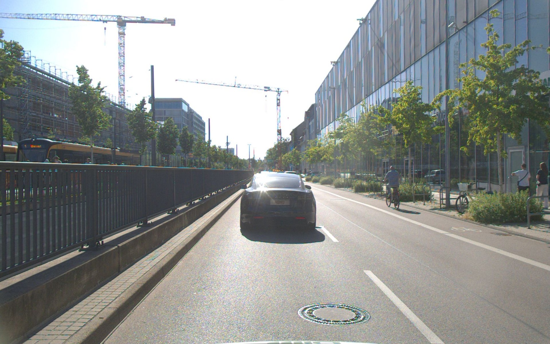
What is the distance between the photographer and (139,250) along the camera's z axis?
22.6 ft

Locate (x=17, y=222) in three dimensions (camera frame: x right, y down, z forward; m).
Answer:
(-2.26, 0.44, 3.99)

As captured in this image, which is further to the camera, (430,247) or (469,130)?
(469,130)

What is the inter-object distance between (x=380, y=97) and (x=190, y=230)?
123 feet

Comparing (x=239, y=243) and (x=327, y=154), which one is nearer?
(x=239, y=243)

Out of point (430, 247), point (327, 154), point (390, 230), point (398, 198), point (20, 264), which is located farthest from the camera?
point (327, 154)

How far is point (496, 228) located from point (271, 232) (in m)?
6.55

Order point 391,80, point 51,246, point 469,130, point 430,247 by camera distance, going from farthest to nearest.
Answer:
1. point 391,80
2. point 469,130
3. point 430,247
4. point 51,246

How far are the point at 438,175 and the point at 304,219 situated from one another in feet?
143

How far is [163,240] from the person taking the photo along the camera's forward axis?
8.52 m

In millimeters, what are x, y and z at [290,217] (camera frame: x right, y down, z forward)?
(269, 1079, 10931)

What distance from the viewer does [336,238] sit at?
10.4 metres

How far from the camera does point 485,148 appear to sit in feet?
51.9

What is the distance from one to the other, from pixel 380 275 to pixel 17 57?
538 inches

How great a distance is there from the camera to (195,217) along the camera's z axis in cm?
1229

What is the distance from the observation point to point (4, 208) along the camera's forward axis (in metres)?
3.80

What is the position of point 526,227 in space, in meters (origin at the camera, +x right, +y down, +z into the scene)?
(6.77, 1.52, 12.65)

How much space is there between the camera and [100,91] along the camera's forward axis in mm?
24495

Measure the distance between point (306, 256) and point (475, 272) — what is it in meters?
2.72

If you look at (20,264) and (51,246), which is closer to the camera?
(20,264)

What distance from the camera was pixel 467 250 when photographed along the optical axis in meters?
9.11

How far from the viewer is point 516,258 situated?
8.37 metres

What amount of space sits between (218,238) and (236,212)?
241 inches
